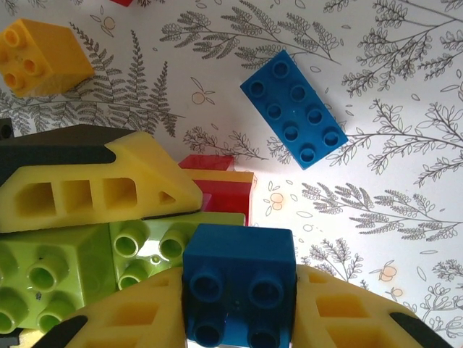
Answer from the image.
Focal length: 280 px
[request] Moving leftward in the image from the orange brick at <40, 54>, is the gripper heading away from or toward the red brick at <217, 185>?
A) away from
B) toward
[reply] A
[request] After rotating the image 180 degrees, would the blue square brick at <239, 272> be shown lower than the red brick at <217, 185>?
A) no
B) yes
[reply] A
[request] If the picture were mirrored top-to-bottom, would the orange brick at <40, 54> then sit nearer the bottom edge than the blue square brick at <239, 272>?
A) no
B) yes
[reply] B
[request] Treating the picture as a map oriented with south at the top, which is further south: the blue oblong brick at <293, 109> or the red brick at <217, 185>?
A) the red brick
B) the blue oblong brick
[reply] B
[request] Using column numbers that increase to the right, is the column of the red brick at <217, 185> the bigger number compared with the orange brick at <40, 54>?
A) yes
B) no
[reply] A
[request] Towing the red brick at <217, 185> and the blue square brick at <239, 272> away from the lens together, is the blue square brick at <239, 272> the trailing one?
A) no
B) yes
[reply] B
